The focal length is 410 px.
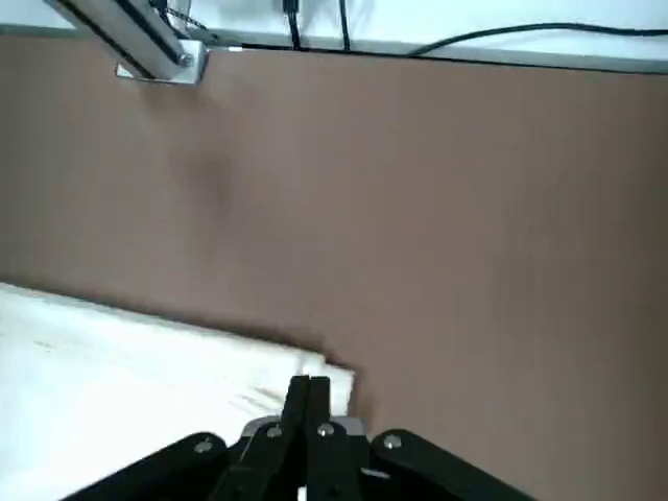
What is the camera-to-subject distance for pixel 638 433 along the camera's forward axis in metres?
0.284

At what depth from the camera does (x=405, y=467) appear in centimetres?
9.4

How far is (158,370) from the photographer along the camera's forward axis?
0.325 meters

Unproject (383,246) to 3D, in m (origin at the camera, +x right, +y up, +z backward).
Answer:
(0.038, 0.004, -0.321)

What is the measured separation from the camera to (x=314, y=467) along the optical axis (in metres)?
0.087

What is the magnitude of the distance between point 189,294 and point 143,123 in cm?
15.8

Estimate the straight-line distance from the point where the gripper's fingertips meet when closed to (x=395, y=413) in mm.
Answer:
175

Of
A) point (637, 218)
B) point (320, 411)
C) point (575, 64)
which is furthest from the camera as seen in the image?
point (575, 64)

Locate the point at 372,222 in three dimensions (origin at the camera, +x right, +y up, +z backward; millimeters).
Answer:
(29, 24, -324)

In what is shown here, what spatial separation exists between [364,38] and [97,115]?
0.811 ft

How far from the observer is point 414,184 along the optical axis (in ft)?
1.058

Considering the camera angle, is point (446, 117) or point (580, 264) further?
point (446, 117)

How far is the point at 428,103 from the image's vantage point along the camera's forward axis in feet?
1.075

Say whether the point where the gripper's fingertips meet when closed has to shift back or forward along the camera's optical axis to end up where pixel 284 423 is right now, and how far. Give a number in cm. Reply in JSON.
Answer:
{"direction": "back", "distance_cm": 4.2}

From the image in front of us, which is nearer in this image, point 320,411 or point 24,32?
point 320,411

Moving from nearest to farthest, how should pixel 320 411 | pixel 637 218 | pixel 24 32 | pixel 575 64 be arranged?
1. pixel 320 411
2. pixel 637 218
3. pixel 575 64
4. pixel 24 32

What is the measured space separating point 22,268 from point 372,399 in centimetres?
32.4

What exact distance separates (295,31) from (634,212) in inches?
11.91

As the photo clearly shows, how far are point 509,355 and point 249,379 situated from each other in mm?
198

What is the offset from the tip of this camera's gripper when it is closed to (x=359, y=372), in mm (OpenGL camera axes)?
(27, -38, -158)

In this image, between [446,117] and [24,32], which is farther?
[24,32]

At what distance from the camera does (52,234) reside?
35.5cm

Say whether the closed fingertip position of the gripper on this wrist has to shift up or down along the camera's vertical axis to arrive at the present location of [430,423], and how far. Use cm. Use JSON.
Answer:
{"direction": "down", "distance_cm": 7.4}

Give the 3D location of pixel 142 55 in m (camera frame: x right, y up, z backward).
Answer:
(-0.148, 0.151, -0.307)

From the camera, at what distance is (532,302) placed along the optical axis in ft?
0.990

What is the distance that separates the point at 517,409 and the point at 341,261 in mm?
171

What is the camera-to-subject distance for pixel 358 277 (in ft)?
1.052
